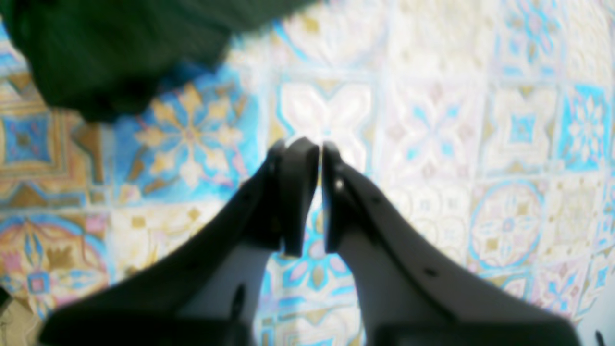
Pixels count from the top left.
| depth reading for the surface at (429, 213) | 22.4 cm. |
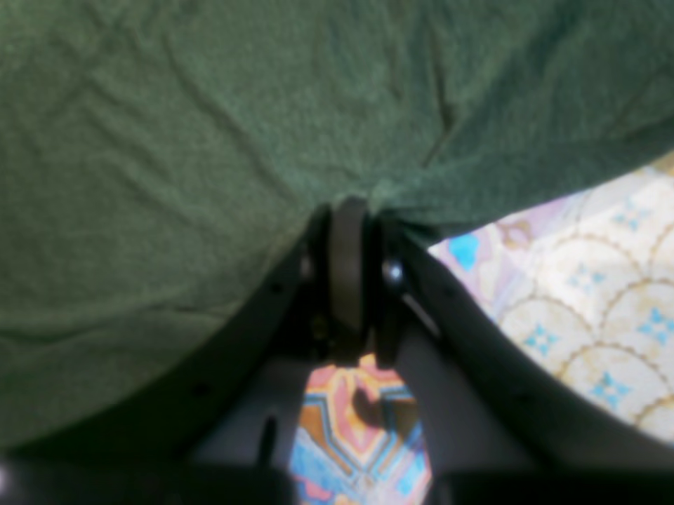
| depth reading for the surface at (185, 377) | 6.3 cm. |
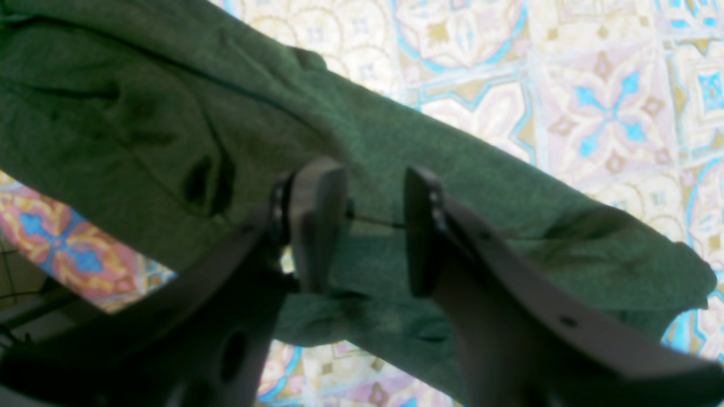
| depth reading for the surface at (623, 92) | 20.4 cm. |
